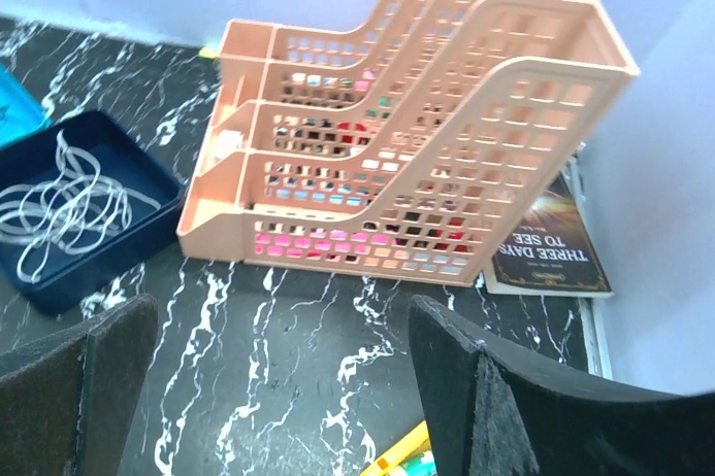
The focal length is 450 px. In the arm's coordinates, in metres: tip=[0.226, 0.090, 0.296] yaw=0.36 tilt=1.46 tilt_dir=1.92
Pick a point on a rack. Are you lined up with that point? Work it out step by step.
Rack: pixel (505, 124)
Where the gripper would land if lowered straight down: (271, 455)
Offset right in the image ≈ 0.156 m
Offset up in the image ≈ 0.176 m
Image right, in the arm's axes = (cos(yaw), sin(yaw)) = (cos(0.36), sin(0.36)) = (0.936, 0.352)
Image up, in the arm's axes = (-sin(yaw), cos(yaw)) = (-0.352, 0.936)
Move = offset right × image right + offset up × image up = 0.156 × (0.936, 0.352) + 0.176 × (-0.352, 0.936) = (0.084, 0.220) m
Target = tip + move = (0.226, 0.090) + (0.084, 0.220) = (0.310, 0.310) m
Length of the move = √(0.084² + 0.220²) = 0.235 m
Lined up (within 0.02 m)? 0.235 ≥ 0.02, so no
